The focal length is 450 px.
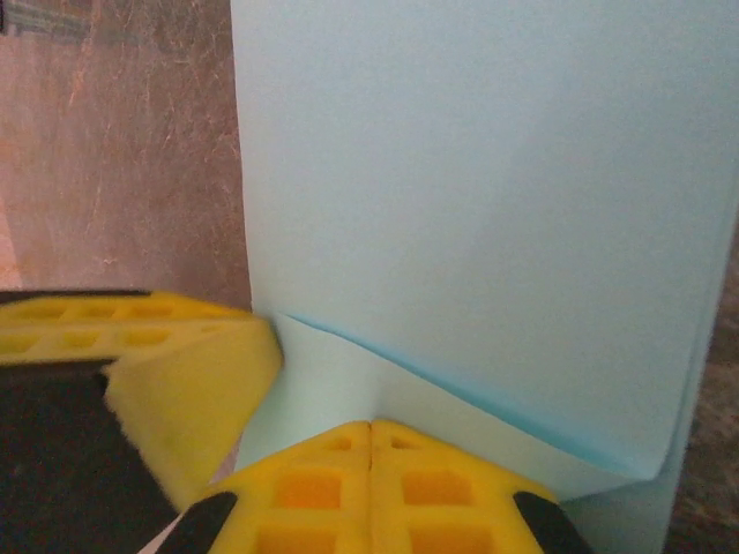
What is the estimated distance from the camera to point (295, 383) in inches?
4.41

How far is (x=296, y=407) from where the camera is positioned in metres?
0.114

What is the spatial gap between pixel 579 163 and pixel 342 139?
0.148 feet

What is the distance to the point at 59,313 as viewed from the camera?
4.22 inches

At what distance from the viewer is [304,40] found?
8.9cm

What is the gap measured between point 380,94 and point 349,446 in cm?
6.2

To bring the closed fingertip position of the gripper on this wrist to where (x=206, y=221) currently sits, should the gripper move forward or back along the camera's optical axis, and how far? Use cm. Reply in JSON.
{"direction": "forward", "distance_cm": 4.2}

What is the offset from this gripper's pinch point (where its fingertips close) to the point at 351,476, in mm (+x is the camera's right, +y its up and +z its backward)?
(-4, 4, 25)

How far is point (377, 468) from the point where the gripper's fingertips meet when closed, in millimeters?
24

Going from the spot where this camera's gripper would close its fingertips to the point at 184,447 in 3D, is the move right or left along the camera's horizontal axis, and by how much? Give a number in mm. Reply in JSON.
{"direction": "left", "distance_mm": 38}

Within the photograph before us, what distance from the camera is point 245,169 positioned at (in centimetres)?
11.3

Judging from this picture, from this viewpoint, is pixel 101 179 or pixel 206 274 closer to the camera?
pixel 206 274

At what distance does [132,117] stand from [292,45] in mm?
102

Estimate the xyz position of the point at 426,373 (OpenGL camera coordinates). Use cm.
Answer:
(0.9, -1.8, -8.1)

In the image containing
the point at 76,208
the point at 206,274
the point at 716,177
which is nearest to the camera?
the point at 716,177

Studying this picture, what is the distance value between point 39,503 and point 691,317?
105 millimetres

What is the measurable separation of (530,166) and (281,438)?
0.097 m

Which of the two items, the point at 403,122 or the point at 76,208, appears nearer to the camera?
the point at 403,122

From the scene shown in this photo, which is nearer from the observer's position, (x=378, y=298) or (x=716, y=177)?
(x=716, y=177)

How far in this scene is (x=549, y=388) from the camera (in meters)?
0.064

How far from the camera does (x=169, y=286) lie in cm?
16.7

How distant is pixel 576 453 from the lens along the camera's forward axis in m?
0.063

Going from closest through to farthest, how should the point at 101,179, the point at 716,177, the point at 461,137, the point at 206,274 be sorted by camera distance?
the point at 716,177
the point at 461,137
the point at 206,274
the point at 101,179

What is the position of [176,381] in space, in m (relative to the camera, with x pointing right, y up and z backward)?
(-0.039, -0.021, -0.088)

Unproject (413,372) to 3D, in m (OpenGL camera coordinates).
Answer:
(0.007, -0.018, -0.083)

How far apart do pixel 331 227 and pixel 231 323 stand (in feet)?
0.111

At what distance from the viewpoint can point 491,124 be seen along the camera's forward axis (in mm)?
64
